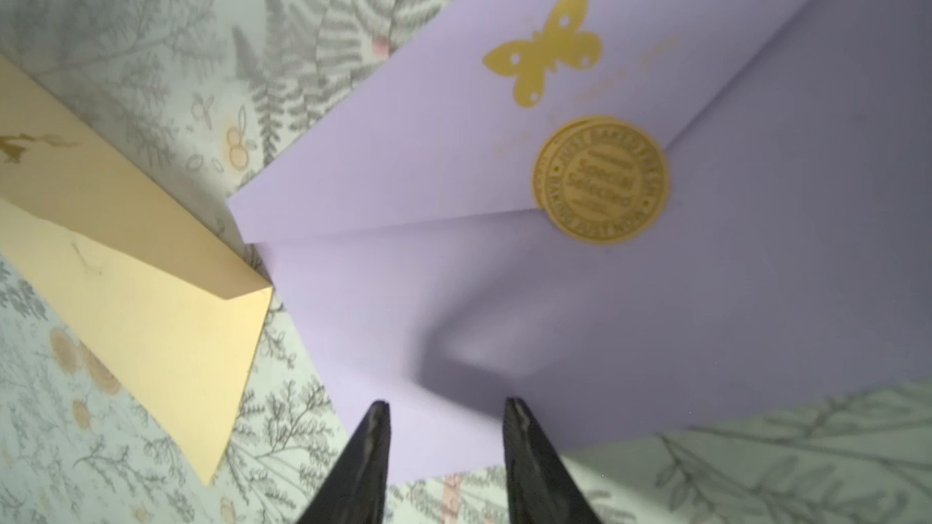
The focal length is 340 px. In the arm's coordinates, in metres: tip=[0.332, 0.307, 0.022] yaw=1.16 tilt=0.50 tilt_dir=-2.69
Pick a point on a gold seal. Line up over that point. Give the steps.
Gold seal: pixel (602, 170)
Where the gripper would land: (458, 402)
Error right in the image ≈ 0.034 m
Error up in the image ≈ 0.064 m
Image right, in the arm's axes = (cos(yaw), sin(yaw)) = (cos(1.16), sin(1.16)) = (0.399, 0.917)
Image up, in the arm's axes = (-sin(yaw), cos(yaw)) = (-0.917, 0.399)
Move = error right × image right + error up × image up = 0.034 × (0.399, 0.917) + 0.064 × (-0.917, 0.399) = (-0.045, 0.057) m
New position = tip + move = (0.332, 0.307) + (-0.045, 0.057) = (0.287, 0.364) m
Distance to move = √((-0.045)² + 0.057²) = 0.073 m
Lined up before the move (within 0.02 m)? 0.073 ≥ 0.02, so no
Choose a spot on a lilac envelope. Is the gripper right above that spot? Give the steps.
Lilac envelope: pixel (769, 301)
Where the gripper would land: (458, 402)
Error right in the image ≈ 0.068 m
Error up in the image ≈ 0.039 m
Image right, in the arm's axes = (cos(yaw), sin(yaw)) = (cos(1.16), sin(1.16)) = (0.399, 0.917)
Image up, in the arm's axes = (-sin(yaw), cos(yaw)) = (-0.917, 0.399)
Move = error right × image right + error up × image up = 0.068 × (0.399, 0.917) + 0.039 × (-0.917, 0.399) = (-0.009, 0.078) m
New position = tip + move = (0.332, 0.307) + (-0.009, 0.078) = (0.323, 0.385) m
Distance to move = √((-0.009)² + 0.078²) = 0.079 m
Lined up (within 0.02 m)? 0.079 ≥ 0.02, so no
